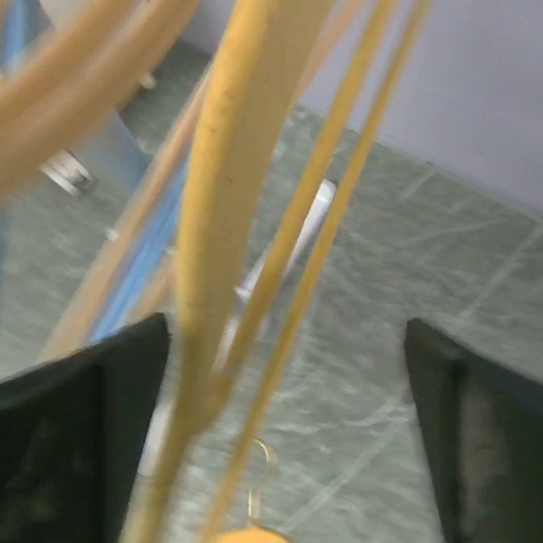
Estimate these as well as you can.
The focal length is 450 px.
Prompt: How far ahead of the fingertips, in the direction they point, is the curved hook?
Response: about 3.1 cm

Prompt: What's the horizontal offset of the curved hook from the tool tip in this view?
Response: left: 4.6 cm

